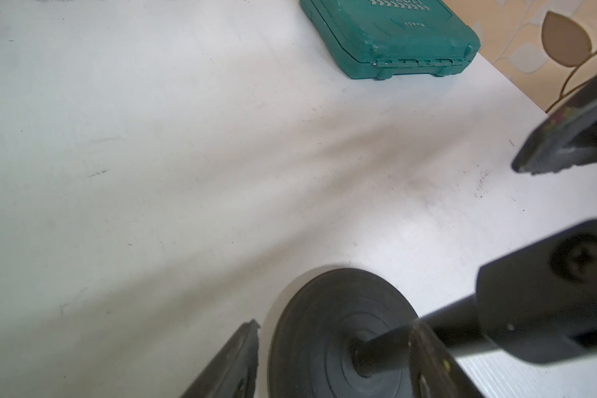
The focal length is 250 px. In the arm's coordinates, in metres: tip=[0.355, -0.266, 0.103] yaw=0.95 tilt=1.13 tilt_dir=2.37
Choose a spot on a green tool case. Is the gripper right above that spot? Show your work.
Green tool case: pixel (387, 27)
Where the gripper would land: (296, 358)
Error right in the picture: about 0.075 m
Error up in the picture: about 0.334 m
Picture right, in the arm's axes = (cos(yaw), sin(yaw)) = (cos(0.95), sin(0.95)) = (0.582, 0.813)
Picture up, in the arm's axes = (-sin(yaw), cos(yaw)) = (-0.813, 0.582)
Move = error right * picture right + error up * picture up = 0.075 * (0.582, 0.813) + 0.334 * (-0.813, 0.582) = (-0.228, 0.255) m
New position = tip + move = (0.355, -0.266) + (-0.228, 0.255) = (0.127, -0.011) m
Length of the move = sqrt((-0.228)^2 + 0.255^2) = 0.342 m
Lined up (within 0.02 m)? 0.342 >= 0.02, so no
